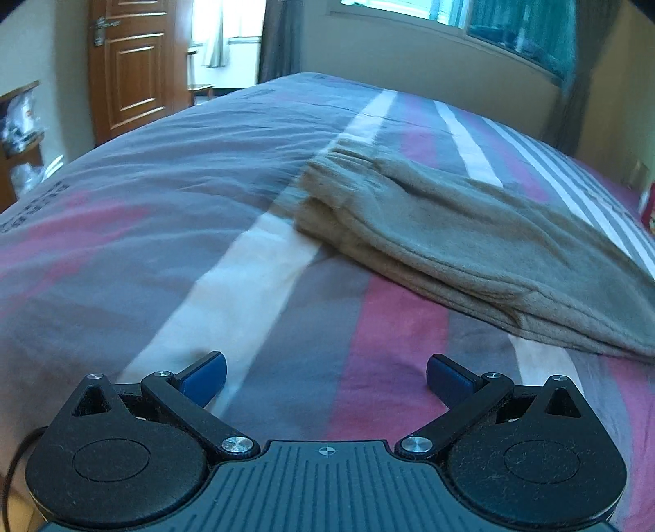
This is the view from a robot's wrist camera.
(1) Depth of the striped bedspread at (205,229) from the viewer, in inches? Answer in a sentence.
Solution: The striped bedspread at (205,229) sits 7.6 in from the camera.
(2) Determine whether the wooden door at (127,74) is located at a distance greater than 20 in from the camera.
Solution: yes
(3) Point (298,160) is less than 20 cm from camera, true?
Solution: no
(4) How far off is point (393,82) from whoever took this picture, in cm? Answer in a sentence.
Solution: Point (393,82) sits 145.6 cm from the camera.
